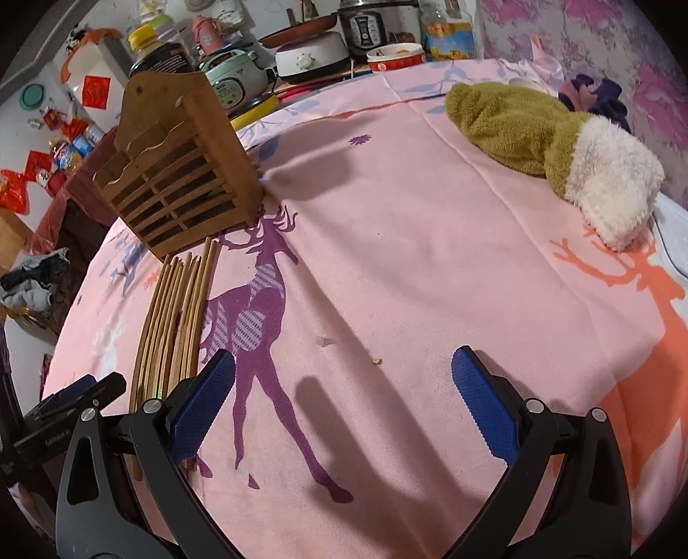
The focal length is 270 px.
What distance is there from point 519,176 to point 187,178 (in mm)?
278

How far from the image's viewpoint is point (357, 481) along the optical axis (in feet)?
0.302

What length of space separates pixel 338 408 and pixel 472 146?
0.774 feet

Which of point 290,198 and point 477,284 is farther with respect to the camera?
point 290,198

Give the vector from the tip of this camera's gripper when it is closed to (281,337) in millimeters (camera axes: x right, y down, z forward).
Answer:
(-38, 0, 20)

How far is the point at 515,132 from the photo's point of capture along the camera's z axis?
14.1 centimetres

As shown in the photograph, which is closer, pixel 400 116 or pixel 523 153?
pixel 523 153

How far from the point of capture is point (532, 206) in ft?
0.486

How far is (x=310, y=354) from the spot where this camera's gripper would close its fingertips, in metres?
0.022

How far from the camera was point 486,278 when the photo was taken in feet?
0.430

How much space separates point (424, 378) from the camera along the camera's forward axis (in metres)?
0.112

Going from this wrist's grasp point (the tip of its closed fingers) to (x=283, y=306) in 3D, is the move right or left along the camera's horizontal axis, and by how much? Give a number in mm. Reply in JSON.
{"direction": "left", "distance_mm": 39}

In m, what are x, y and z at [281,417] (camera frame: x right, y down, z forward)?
(-0.033, 0.074, 0.121)

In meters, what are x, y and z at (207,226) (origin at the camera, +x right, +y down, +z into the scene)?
(-0.134, -0.047, 0.231)

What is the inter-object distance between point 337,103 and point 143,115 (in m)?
0.293

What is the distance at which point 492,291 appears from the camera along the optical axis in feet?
0.411

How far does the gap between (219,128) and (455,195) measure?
207 mm

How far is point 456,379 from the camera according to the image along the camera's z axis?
4.07 inches

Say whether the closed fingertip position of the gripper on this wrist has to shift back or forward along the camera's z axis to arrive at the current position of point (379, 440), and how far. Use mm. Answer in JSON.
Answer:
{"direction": "back", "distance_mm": 28}

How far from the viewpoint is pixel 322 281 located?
16.1 centimetres

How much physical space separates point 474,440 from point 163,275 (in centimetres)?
29.3

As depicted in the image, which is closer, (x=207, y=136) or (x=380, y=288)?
(x=380, y=288)

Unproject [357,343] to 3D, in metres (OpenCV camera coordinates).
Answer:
(0.006, 0.035, 0.133)

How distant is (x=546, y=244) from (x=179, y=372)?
260 millimetres

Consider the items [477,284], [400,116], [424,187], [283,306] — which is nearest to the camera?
[477,284]

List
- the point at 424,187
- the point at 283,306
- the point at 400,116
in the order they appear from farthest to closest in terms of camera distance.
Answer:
1. the point at 400,116
2. the point at 424,187
3. the point at 283,306

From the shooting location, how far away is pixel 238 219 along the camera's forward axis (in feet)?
0.756
